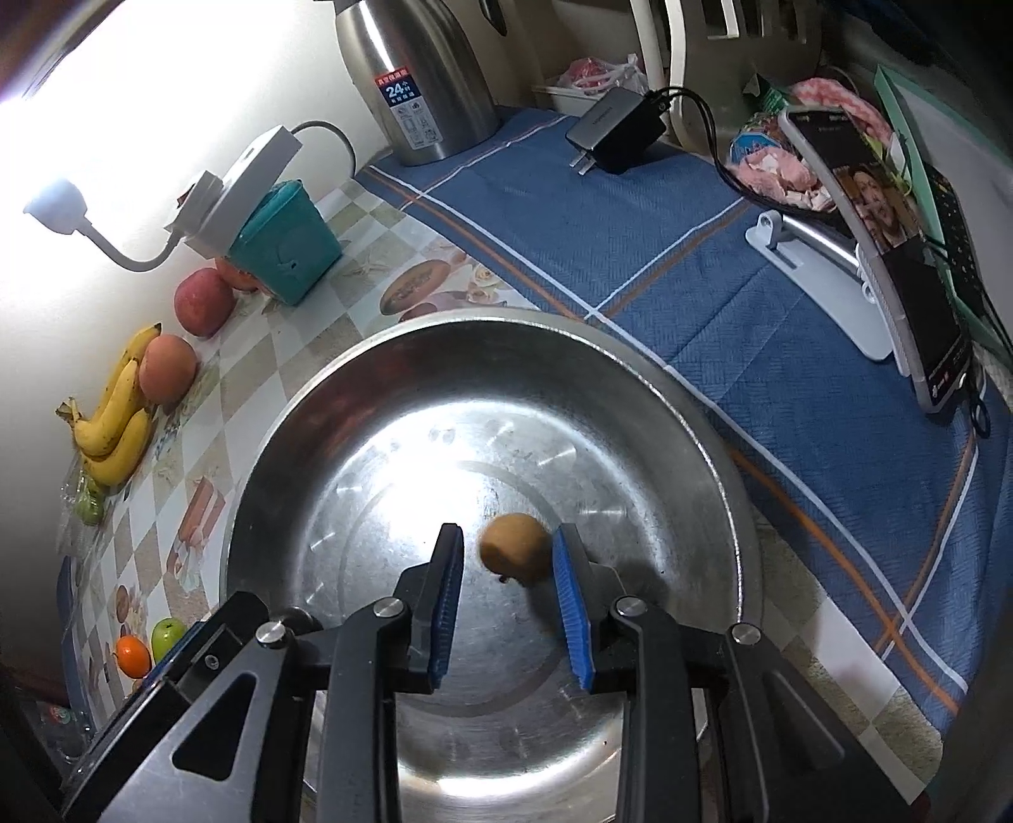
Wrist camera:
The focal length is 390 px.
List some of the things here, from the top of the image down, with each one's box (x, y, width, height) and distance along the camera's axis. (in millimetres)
black power adapter: [565, 87, 104, 88], 207 mm
white power strip: [165, 126, 137, 134], 179 mm
teal plastic container: [226, 180, 116, 125], 241 mm
brown round fruit: [215, 257, 45, 35], 307 mm
brown round fruit: [379, 260, 72, 56], 238 mm
brown round fruit: [174, 267, 62, 70], 298 mm
large metal bowl: [221, 310, 539, 513], 183 mm

